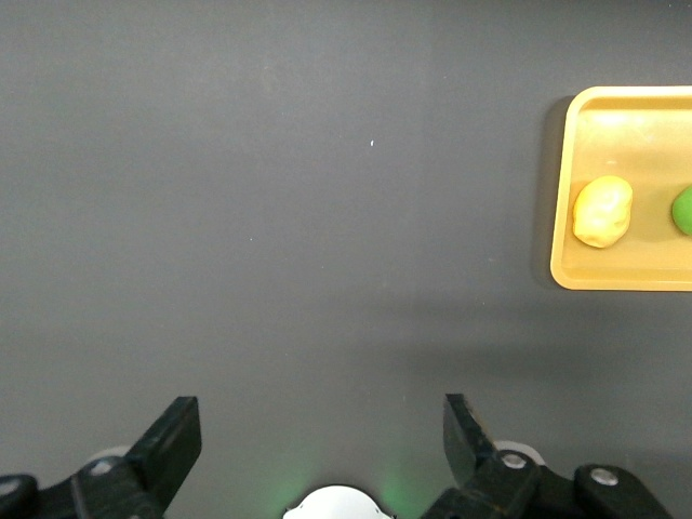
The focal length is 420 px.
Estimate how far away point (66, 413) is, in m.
0.676
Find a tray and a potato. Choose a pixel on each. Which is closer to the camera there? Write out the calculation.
Tray: at (626, 270), depth ≈ 58.6 cm
Potato: at (601, 211), depth ≈ 53.0 cm
Comparison: 53.0 < 58.6
Closer: potato
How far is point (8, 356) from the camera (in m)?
0.658
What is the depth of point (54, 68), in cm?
56.7
